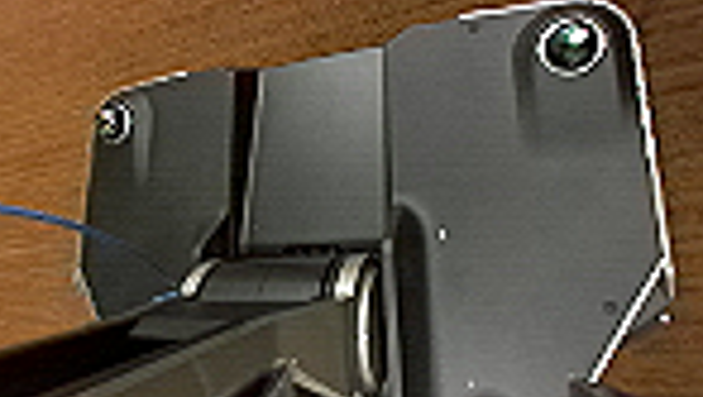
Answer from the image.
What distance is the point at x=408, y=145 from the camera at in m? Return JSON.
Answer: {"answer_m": 0.427}
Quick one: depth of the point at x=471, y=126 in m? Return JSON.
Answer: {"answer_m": 0.411}
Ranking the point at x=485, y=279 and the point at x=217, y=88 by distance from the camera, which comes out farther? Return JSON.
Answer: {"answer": "point at x=217, y=88"}
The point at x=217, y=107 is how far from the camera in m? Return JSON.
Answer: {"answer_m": 0.523}
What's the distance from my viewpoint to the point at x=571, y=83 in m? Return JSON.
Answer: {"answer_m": 0.385}
